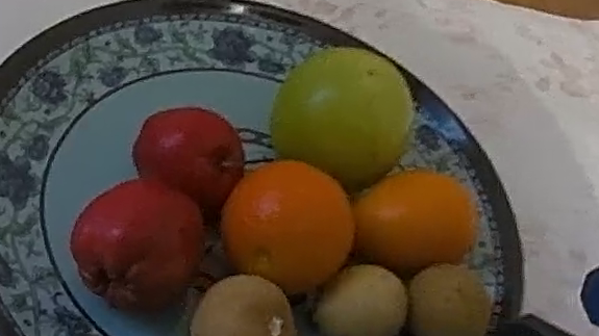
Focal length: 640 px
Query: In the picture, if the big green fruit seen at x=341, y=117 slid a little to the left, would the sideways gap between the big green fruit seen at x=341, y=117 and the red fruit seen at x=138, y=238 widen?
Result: no
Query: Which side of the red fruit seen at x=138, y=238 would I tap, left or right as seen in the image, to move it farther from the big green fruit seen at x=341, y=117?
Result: right
